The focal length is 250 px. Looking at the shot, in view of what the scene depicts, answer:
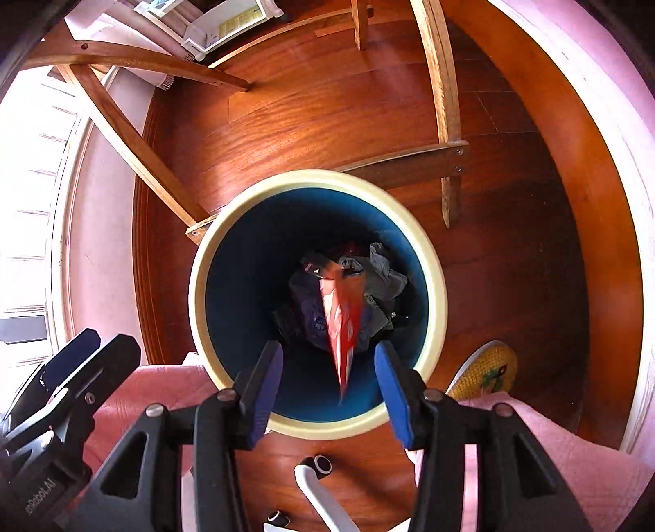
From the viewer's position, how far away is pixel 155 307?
54.8 centimetres

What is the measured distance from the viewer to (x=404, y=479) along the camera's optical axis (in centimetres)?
41.1

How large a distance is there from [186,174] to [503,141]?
0.766 meters

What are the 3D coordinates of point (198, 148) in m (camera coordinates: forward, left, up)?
(0.546, 0.354, 0.364)

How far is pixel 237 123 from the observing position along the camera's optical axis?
20.14 inches

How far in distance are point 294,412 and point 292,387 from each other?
0.170 feet

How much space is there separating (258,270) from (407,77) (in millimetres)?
526

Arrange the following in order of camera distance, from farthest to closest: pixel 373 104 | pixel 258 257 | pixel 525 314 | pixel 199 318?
1. pixel 373 104
2. pixel 525 314
3. pixel 258 257
4. pixel 199 318

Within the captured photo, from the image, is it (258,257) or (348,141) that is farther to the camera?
(348,141)

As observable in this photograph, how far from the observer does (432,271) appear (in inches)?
6.77

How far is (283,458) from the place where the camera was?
1.604 ft

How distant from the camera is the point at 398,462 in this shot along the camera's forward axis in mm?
416

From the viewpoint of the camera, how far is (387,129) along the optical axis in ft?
1.386

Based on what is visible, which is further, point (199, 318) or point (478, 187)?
point (478, 187)

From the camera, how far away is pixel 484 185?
0.367 meters

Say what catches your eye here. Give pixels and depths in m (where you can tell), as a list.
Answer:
- bin (315, 180): 0.197 m
- red snack wrapper (344, 323)

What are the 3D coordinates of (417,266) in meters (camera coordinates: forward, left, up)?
(0.203, -0.075, 0.014)

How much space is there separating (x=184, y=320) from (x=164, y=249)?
8.10 inches
